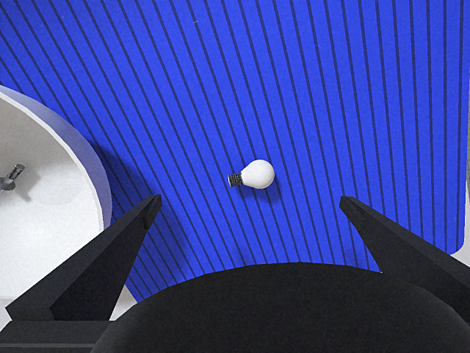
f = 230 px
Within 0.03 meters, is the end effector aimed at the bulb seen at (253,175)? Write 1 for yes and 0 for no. 1
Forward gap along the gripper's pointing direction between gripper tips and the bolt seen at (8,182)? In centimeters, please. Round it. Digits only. 6
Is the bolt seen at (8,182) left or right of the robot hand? left
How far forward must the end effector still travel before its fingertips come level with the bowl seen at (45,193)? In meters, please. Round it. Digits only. 0.07
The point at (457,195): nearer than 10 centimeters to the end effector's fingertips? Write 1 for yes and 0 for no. 0
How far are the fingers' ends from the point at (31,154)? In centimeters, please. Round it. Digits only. 20
